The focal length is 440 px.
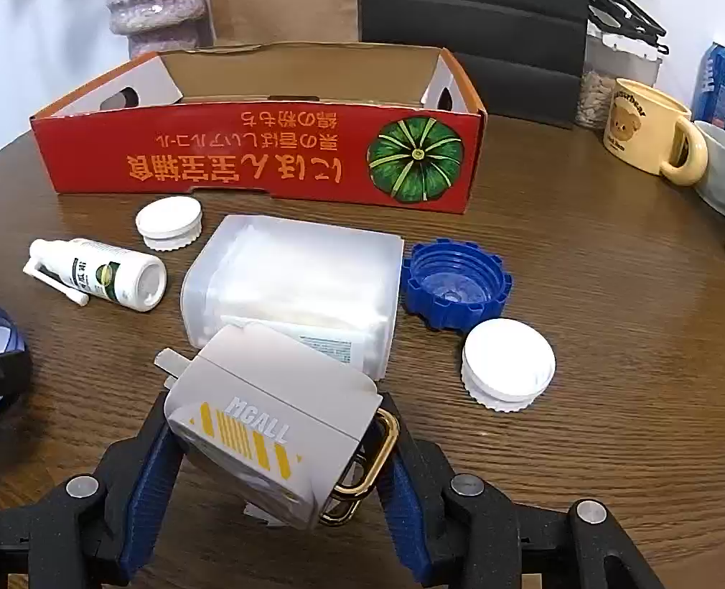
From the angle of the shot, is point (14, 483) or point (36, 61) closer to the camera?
point (14, 483)

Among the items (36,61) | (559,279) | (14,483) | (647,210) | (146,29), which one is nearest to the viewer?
(14,483)

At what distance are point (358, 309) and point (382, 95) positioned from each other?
35.4cm

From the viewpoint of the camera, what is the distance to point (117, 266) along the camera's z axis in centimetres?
18.5

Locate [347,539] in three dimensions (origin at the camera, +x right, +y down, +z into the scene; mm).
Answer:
(-2, 81, 131)

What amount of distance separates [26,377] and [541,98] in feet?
1.706

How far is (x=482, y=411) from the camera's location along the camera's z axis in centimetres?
17.3

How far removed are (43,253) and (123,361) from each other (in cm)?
9.4

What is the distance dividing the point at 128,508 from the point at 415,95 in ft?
1.506

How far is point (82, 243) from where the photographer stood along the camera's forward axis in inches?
7.74

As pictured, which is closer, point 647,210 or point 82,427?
point 82,427

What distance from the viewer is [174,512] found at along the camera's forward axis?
13.0 cm

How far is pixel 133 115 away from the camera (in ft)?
0.793

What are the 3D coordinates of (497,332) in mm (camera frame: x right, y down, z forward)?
(59, 16, 183)

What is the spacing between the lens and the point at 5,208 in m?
0.277

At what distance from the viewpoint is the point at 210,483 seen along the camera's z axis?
0.462 ft

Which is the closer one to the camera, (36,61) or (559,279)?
(559,279)

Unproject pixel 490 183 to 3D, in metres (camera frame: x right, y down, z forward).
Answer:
(0.101, -0.083, 0.322)

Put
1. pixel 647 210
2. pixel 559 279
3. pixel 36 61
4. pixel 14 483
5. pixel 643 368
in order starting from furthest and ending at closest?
pixel 36 61
pixel 647 210
pixel 559 279
pixel 643 368
pixel 14 483

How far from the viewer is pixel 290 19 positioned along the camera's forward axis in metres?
0.452

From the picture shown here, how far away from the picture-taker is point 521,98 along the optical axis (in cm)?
43.8

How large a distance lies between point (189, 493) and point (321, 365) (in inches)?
3.29

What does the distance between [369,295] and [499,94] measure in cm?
38.4
